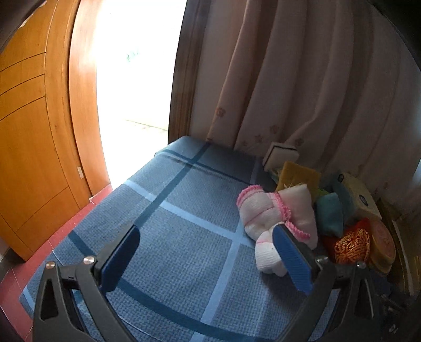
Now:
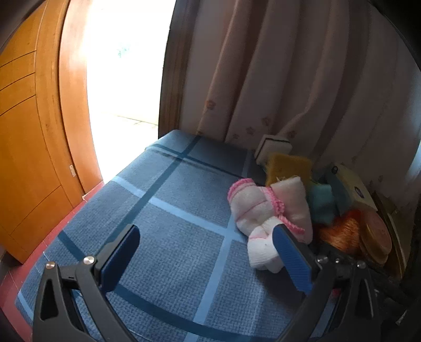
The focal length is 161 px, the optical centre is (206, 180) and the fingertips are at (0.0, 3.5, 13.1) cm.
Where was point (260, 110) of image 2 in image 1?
[268, 118]
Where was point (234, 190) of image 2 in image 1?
[243, 196]
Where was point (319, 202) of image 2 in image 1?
[326, 210]
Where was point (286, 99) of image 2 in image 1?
[294, 107]
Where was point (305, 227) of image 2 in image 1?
[311, 233]
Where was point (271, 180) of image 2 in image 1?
[280, 187]
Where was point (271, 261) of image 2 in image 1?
[277, 265]
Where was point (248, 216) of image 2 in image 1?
[256, 221]
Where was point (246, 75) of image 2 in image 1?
[255, 83]
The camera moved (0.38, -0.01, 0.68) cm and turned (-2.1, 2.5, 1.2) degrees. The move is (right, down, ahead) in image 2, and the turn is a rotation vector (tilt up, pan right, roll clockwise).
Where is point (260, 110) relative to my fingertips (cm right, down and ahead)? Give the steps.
Match in image 1: (268, 118)
Lens distortion: too large to triangulate
Estimated depth ≈ 25.6 cm
Right of the camera ≈ 9.5 cm
Down from the camera ≈ -12.3 cm
From the fingertips = (right, down, depth) − fingertips = (9.5, -12.3, 25.6) − (0.0, 3.5, 13.1) = (9.5, -15.8, 12.5) cm
Would the fingertips close on that exact spot? no
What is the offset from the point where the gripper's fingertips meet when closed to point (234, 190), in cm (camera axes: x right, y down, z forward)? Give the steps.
Match in image 1: (243, 196)
Lens distortion: small
Without the rotation = (243, 196) rotated by (2.1, -2.5, -1.2) degrees = (236, 189)
Disparity in x = 236 − 234 = 2 px, too small to triangulate
Estimated depth ≈ 16.6 cm
Right of the camera = (x − centre x) × depth ÷ focal length = (234 − 206) × 16.6 ÷ 161 = 2.9 cm
Down from the camera = (y − centre y) × depth ÷ focal length = (190 − 180) × 16.6 ÷ 161 = 1.0 cm
From the fingertips = (right, down, depth) − fingertips = (2.9, 1.0, 16.6) − (0.0, 3.5, 13.1) = (2.9, -2.5, 3.5) cm
Would the fingertips close on that exact spot? no
